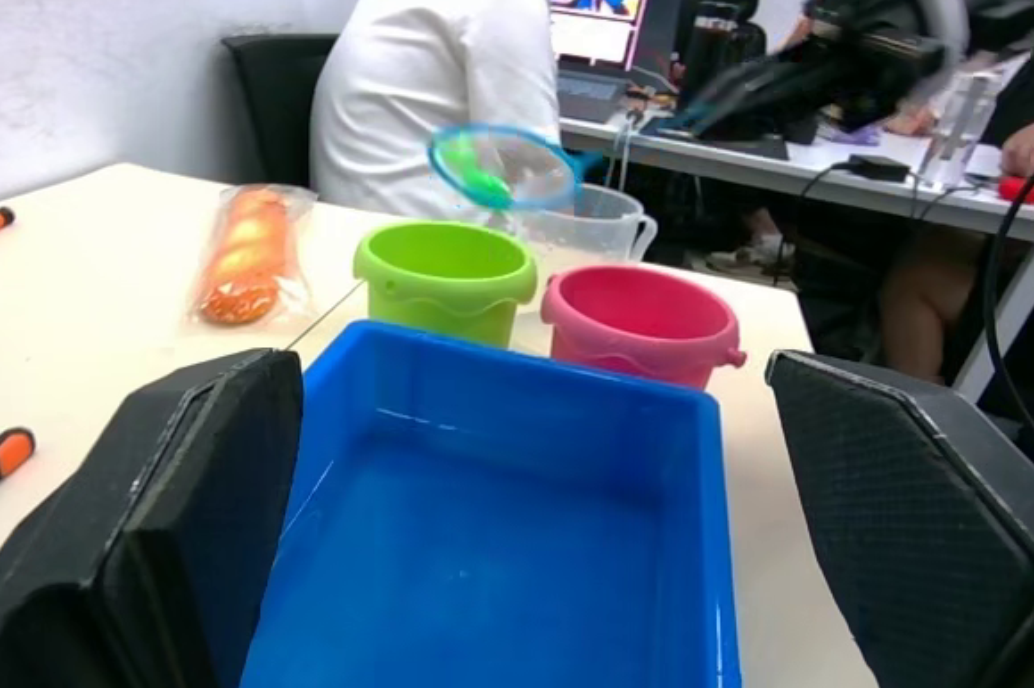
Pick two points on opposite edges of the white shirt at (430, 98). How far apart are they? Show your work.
Actual size ≈ 33.8 cm
Endpoints: (316, 98), (557, 98)
Apparent size = 557 - 316 = 241 px
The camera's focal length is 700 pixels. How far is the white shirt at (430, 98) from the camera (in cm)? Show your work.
Distance from the camera = focal length · actual size / apparent size = 700 · 33.8 / 241 = 98.2 cm
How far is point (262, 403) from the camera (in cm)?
8.1
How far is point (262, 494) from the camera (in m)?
0.081
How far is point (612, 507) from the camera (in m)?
0.372
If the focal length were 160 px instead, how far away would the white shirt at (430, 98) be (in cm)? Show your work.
Distance from the camera = focal length · actual size / apparent size = 160 · 33.8 / 241 = 22.4 cm
